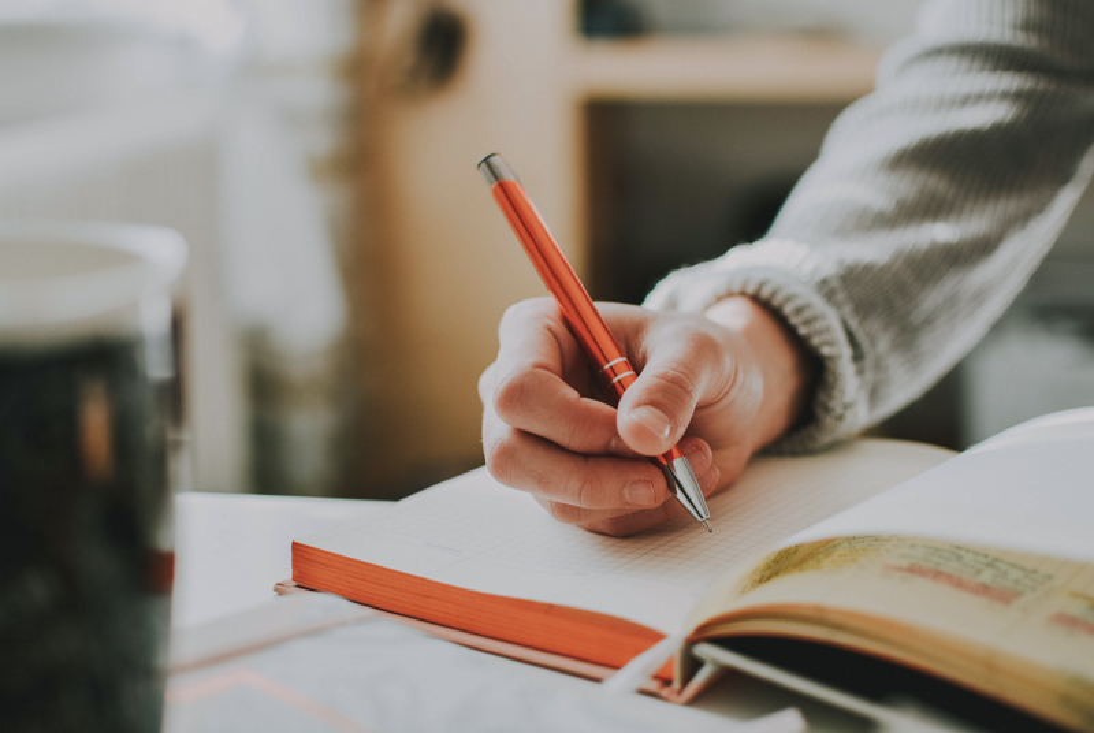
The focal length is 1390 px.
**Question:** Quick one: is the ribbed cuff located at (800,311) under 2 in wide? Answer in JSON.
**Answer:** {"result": false}

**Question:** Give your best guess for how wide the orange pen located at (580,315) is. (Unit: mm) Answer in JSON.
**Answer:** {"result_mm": 10}

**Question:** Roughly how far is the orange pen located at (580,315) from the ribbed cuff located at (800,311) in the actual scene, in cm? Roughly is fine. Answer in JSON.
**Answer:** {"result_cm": 10}

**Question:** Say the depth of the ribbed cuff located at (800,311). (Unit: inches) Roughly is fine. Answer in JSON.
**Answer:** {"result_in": 19}

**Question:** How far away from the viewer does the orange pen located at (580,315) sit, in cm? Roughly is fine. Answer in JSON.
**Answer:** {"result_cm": 41}

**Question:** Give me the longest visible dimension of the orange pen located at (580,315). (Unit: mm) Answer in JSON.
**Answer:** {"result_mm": 130}

